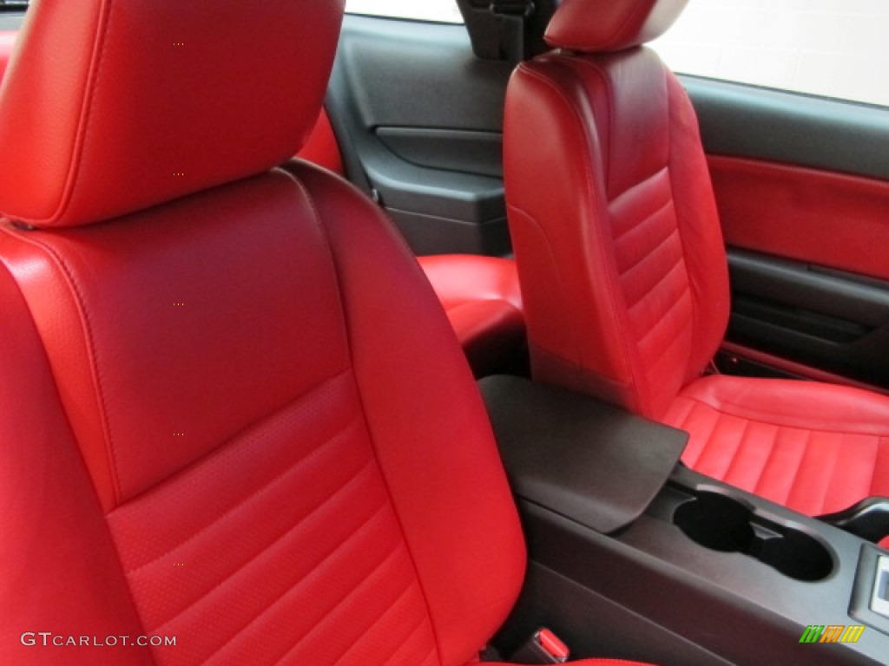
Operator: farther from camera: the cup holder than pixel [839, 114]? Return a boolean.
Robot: False
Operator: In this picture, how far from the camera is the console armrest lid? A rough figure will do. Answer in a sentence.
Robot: In this image, the depth of the console armrest lid is roughly 134 cm.
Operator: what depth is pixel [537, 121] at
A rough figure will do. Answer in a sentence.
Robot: Pixel [537, 121] is at a depth of 137 cm.
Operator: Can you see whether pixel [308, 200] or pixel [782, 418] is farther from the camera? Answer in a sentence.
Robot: Comparing how far pixel [308, 200] and pixel [782, 418] are from the camera, the farther is pixel [782, 418].
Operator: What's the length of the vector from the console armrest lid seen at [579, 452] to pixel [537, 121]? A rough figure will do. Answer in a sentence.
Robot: A straight line from the console armrest lid seen at [579, 452] to pixel [537, 121] would be 37 cm long.
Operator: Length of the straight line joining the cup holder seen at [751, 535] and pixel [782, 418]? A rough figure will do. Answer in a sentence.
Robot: A straight line from the cup holder seen at [751, 535] to pixel [782, 418] would be 35 cm long.
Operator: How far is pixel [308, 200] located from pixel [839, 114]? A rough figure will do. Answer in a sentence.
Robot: Going straight from pixel [308, 200] to pixel [839, 114] covers 96 cm.
